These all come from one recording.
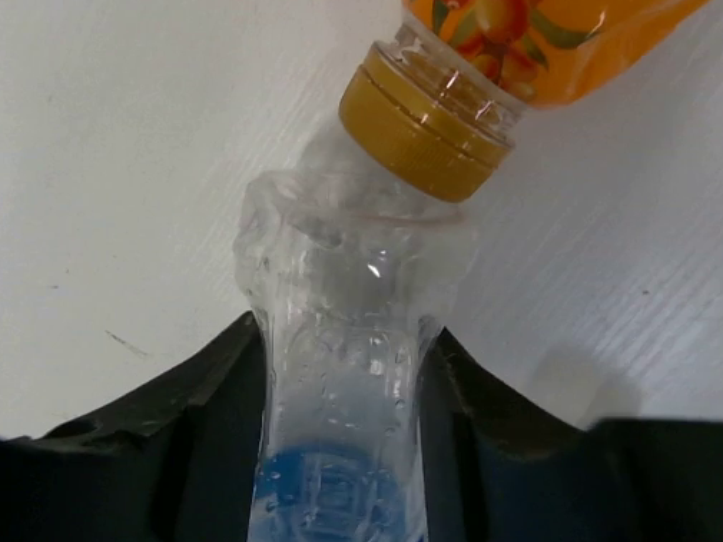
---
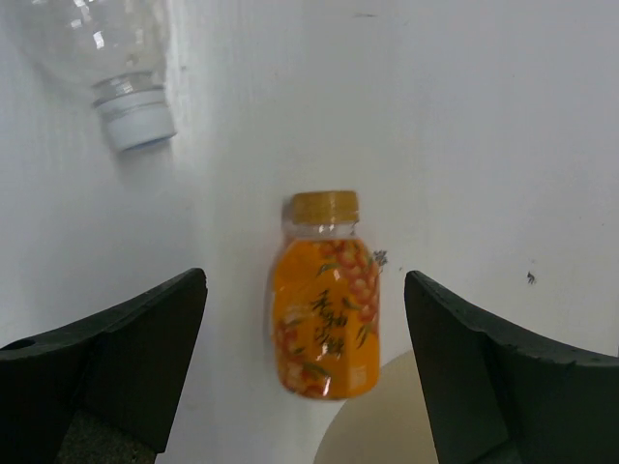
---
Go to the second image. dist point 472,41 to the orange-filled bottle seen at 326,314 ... 233 millimetres
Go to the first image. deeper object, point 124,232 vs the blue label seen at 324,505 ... point 124,232
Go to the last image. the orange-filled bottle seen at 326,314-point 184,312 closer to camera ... point 184,312
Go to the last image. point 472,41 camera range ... 284 millimetres
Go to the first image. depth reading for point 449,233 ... 145 millimetres
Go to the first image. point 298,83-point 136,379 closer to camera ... point 298,83
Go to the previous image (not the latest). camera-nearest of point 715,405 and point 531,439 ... point 531,439
